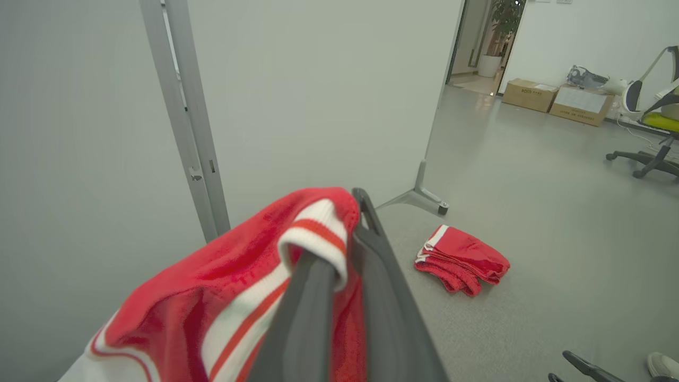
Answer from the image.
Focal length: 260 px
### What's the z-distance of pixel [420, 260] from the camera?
Approximately 506 mm

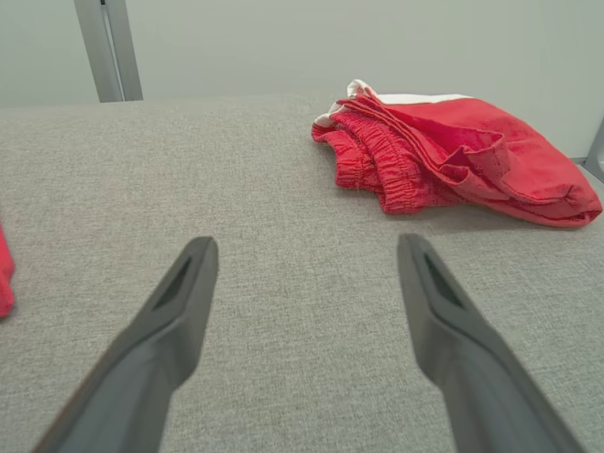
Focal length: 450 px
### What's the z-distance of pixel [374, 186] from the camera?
Approximately 312 mm

